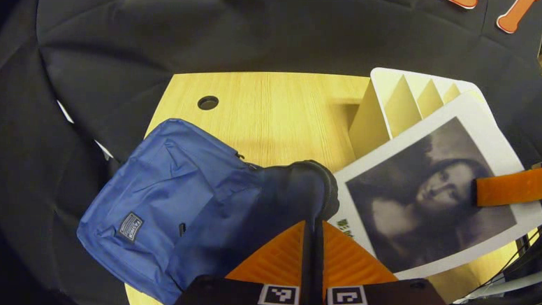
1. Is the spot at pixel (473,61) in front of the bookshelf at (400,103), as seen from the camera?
no
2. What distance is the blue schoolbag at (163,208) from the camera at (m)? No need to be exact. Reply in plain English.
The camera is separated from the blue schoolbag at (163,208) by 0.30 metres.
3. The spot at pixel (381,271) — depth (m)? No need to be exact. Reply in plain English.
The spot at pixel (381,271) sits 0.08 metres from the camera.
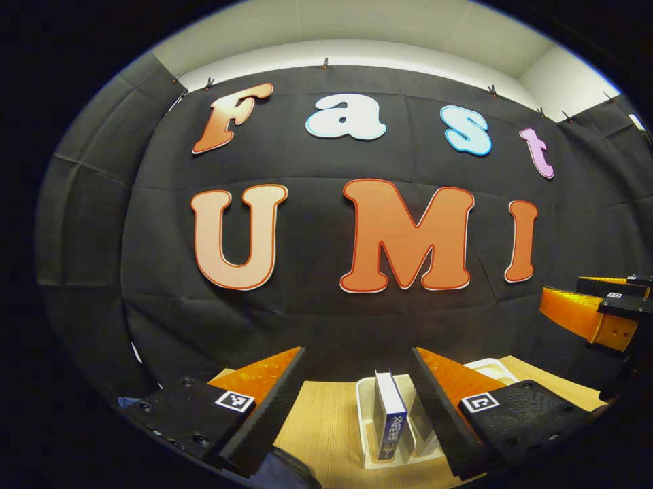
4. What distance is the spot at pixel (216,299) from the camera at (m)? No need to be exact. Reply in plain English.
The camera is separated from the spot at pixel (216,299) by 0.61 metres.
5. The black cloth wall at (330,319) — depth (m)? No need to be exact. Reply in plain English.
The black cloth wall at (330,319) sits 0.59 metres from the camera.
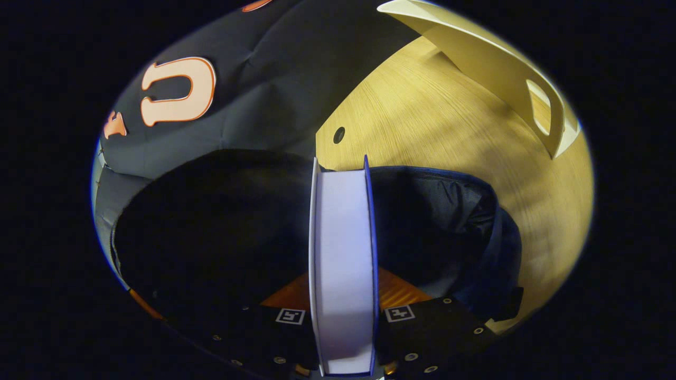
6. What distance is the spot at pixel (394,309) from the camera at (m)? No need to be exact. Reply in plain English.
The camera is separated from the spot at pixel (394,309) by 0.07 metres.
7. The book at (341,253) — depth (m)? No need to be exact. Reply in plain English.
The book at (341,253) sits 0.10 metres from the camera.
